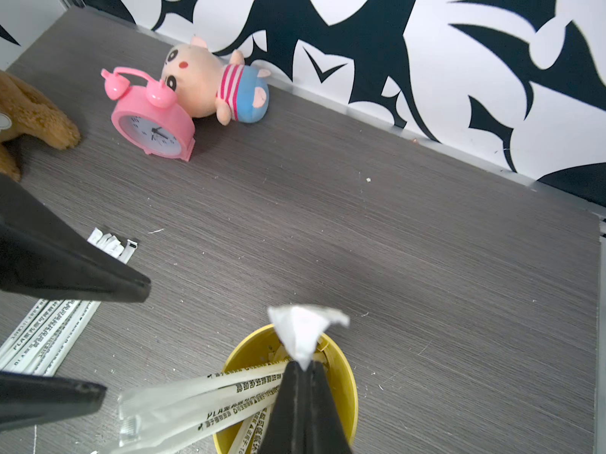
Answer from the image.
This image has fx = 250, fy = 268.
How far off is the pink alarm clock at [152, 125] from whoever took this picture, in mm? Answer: Approximately 382 millimeters
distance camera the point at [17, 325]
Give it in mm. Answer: Approximately 360 millimeters
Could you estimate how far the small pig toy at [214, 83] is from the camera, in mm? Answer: Approximately 398 millimeters
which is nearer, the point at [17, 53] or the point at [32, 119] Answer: The point at [32, 119]
